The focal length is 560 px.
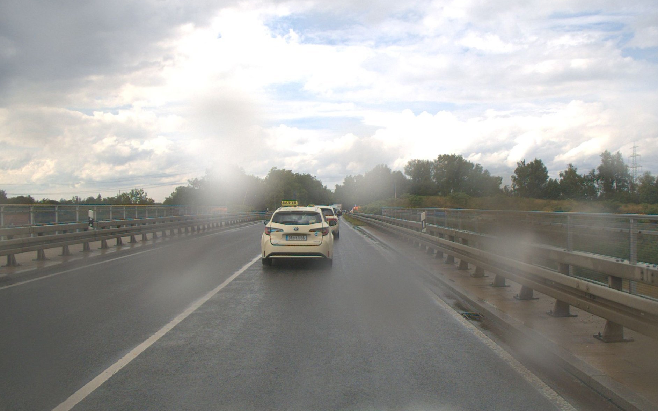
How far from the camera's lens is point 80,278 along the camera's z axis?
11.6 meters

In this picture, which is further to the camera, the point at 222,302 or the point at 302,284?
the point at 302,284

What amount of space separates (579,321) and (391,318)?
2.38 m

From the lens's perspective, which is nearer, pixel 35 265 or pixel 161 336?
pixel 161 336

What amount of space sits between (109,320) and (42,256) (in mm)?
7906

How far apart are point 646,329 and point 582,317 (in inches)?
87.9

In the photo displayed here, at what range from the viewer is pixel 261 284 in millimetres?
10857

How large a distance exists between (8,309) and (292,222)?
6.34 metres

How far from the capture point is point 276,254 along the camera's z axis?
1302cm

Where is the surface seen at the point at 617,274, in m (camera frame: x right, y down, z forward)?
(3.03, 0.70, 5.89)

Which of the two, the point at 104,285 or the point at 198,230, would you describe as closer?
the point at 104,285

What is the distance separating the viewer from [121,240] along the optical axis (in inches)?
766

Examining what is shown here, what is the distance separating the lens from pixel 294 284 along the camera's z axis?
10920 mm

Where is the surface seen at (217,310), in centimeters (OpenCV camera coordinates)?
(-160, 144, 812)

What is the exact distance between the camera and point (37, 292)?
380 inches

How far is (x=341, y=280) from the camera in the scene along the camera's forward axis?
11391mm

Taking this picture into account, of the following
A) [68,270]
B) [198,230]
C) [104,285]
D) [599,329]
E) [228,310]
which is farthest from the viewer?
[198,230]

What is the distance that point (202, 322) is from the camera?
289 inches

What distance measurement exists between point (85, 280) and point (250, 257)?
5.73 metres

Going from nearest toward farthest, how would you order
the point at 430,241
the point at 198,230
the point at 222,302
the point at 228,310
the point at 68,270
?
1. the point at 228,310
2. the point at 222,302
3. the point at 68,270
4. the point at 430,241
5. the point at 198,230

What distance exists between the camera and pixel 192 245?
21258 mm

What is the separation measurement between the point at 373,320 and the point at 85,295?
4990mm

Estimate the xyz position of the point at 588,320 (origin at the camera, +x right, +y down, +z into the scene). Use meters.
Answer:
(3.22, 1.36, 6.97)
